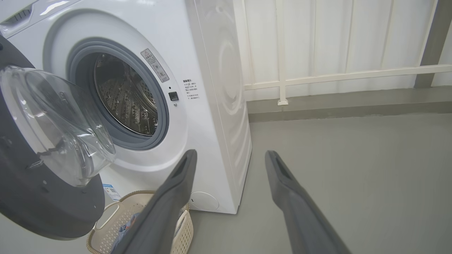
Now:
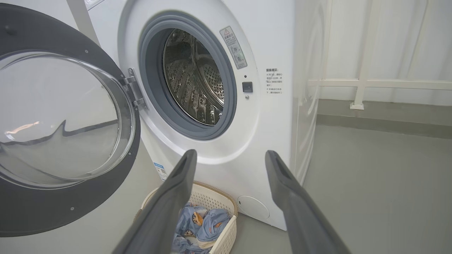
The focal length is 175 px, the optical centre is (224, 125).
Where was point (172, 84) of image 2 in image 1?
[109, 103]
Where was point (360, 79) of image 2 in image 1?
[280, 80]
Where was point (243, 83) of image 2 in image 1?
[170, 93]
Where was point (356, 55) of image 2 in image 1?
[275, 61]
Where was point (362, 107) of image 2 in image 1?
[286, 102]
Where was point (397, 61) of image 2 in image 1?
[305, 63]
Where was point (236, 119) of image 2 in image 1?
[171, 125]
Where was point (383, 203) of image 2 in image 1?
[306, 174]
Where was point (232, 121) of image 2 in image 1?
[168, 128]
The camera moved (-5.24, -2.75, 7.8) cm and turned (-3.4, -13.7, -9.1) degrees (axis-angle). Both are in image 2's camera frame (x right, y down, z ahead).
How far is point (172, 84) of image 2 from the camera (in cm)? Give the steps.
Same point in image 1: (109, 103)
Lens distortion: small
With the camera's turn undone = (109, 103) rotated by (3.4, 13.7, 9.1) degrees = (166, 82)
Disparity in x = 166 - 172 = -6 px, too small to triangulate
Depth ~ 59.7 cm
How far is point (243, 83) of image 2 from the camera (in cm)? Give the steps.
Same point in image 1: (170, 93)
Lens distortion: small
With the camera's turn undone = (170, 93) rotated by (3.4, 13.7, 9.1) degrees = (219, 79)
Disparity in x = 219 - 243 = -24 px
Pixels from centre = 219 - 224 = -5 px
Depth = (focal length * move right - pixels from centre * move ahead) / disparity = (175 * (-5.24) - (-5) * 7.8) / (-24) = (-917 - (-39)) / (-24) = -878 / (-24) = 36.6 cm
